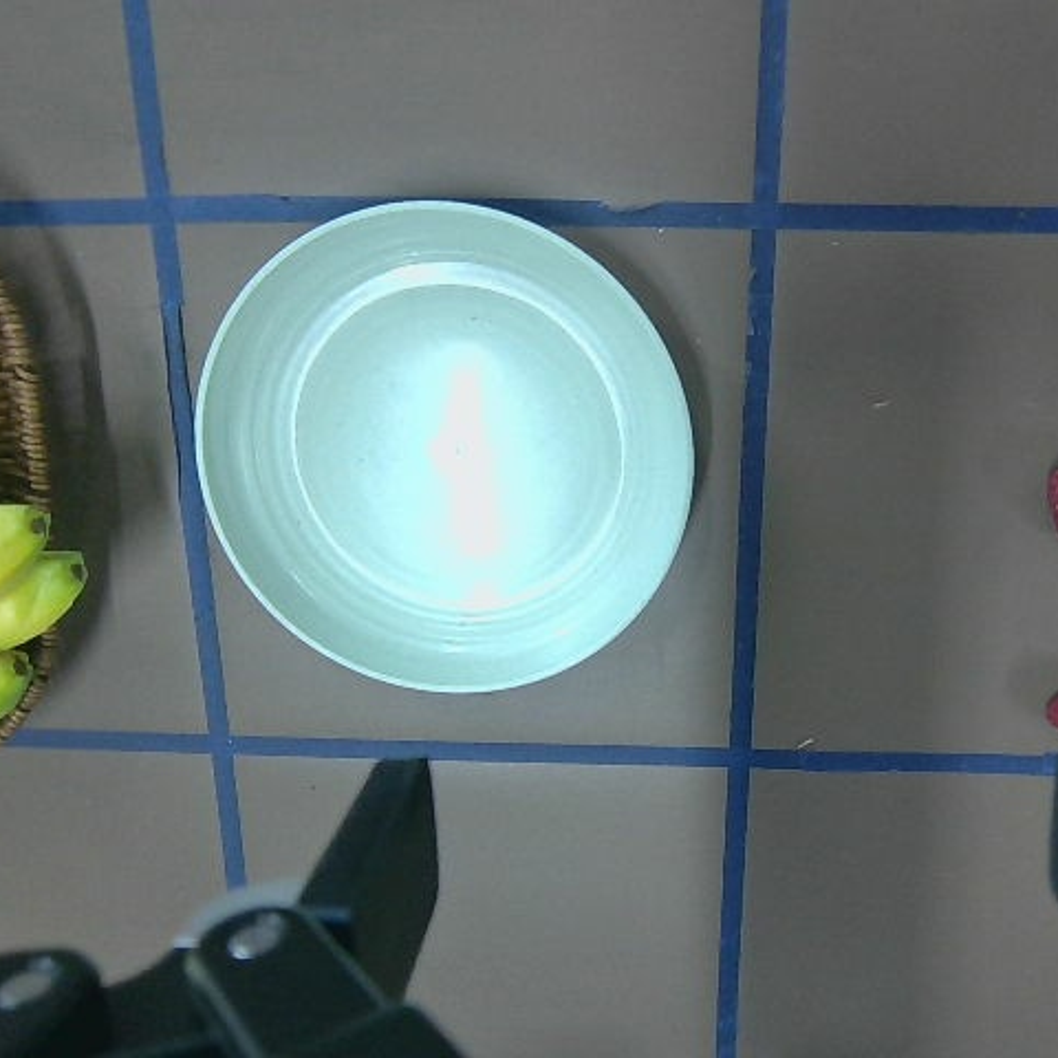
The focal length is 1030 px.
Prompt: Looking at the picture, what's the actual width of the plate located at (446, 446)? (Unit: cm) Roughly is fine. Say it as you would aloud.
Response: Twenty centimetres

